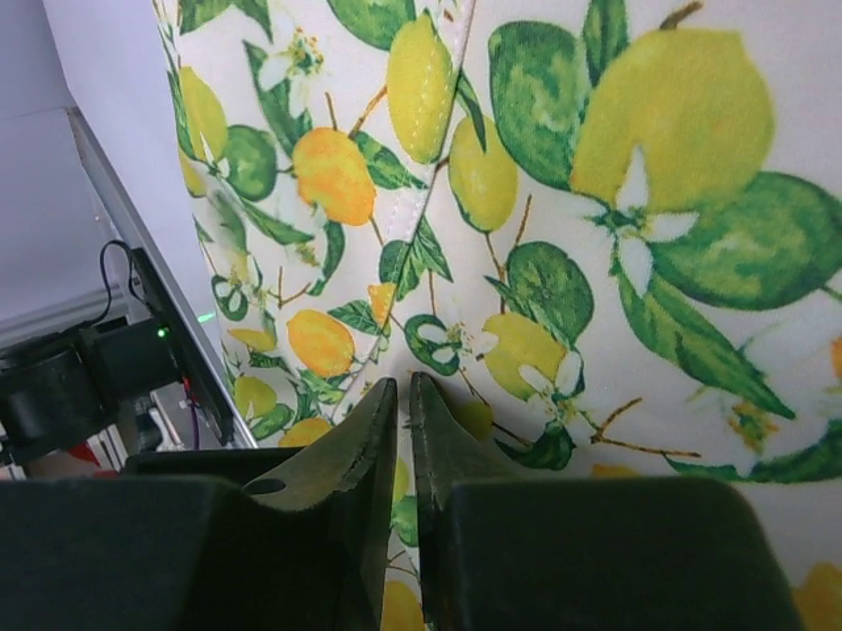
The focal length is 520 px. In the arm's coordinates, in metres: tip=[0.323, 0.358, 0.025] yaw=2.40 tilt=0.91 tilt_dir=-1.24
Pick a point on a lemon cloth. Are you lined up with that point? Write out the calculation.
Lemon cloth: at (592, 197)
Where the gripper would land if lowered vertically: (405, 386)
Gap right in the picture ≈ 0.052 m
Gap up in the picture ≈ 0.065 m
Picture right, in the arm's axes = (cos(yaw), sin(yaw)) = (cos(2.40), sin(2.40)) = (-0.737, 0.675)
Picture up, in the arm's axes = (-sin(yaw), cos(yaw)) = (-0.675, -0.737)
Move = gap right × picture right + gap up × picture up = 0.052 × (-0.737, 0.675) + 0.065 × (-0.675, -0.737) = (-0.082, -0.013) m
New position = tip + move = (0.323, 0.358) + (-0.082, -0.013) = (0.241, 0.345) m
Distance to move = √((-0.082)² + (-0.013)²) = 0.083 m
Lined up (within 0.02 m)? 0.083 ≥ 0.02, so no
